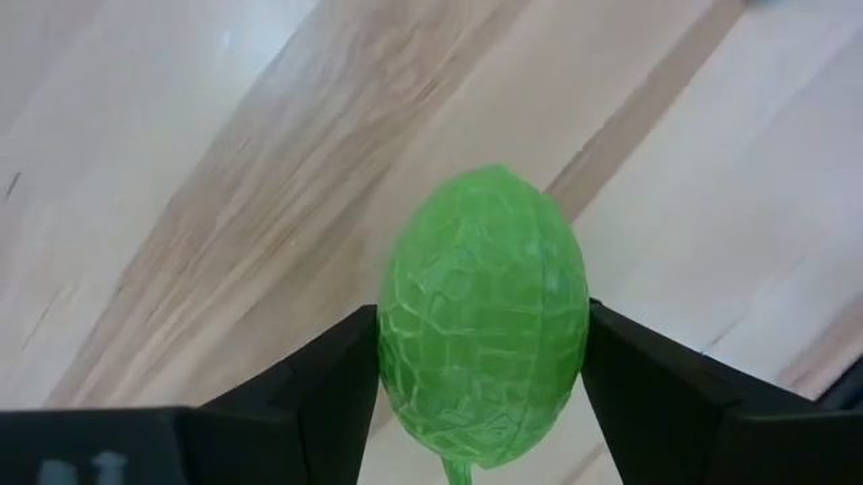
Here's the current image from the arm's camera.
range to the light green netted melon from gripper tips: 30 mm.
